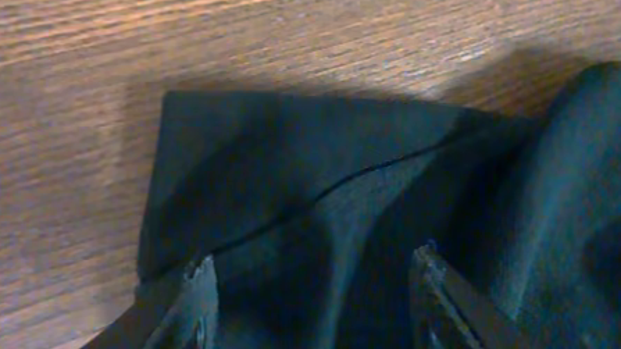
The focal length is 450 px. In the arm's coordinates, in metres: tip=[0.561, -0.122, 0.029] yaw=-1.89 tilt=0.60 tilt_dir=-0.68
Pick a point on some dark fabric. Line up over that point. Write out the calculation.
Dark fabric: at (585, 207)
Where the gripper would land: (288, 245)
Error right in the picture: about 0.091 m
Error up in the picture: about 0.009 m
Picture right, in the arm's axes = (cos(yaw), sin(yaw)) = (cos(-1.89), sin(-1.89)) = (-0.314, -0.949)
Picture up, in the arm's axes = (-sin(yaw), cos(yaw)) = (0.949, -0.314)
Move = error right * picture right + error up * picture up = 0.091 * (-0.314, -0.949) + 0.009 * (0.949, -0.314) = (-0.020, -0.089) m
Target = tip + move = (0.561, -0.122) + (-0.020, -0.089) = (0.541, -0.211) m
Length of the move = sqrt((-0.020)^2 + (-0.089)^2) = 0.091 m
Lined up to begin with (within 0.02 m)? 0.091 >= 0.02, so no
